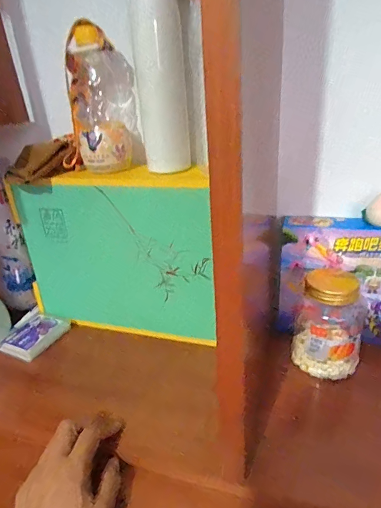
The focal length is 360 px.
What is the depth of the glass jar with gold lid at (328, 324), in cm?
47.5
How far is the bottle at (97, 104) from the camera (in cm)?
48.6
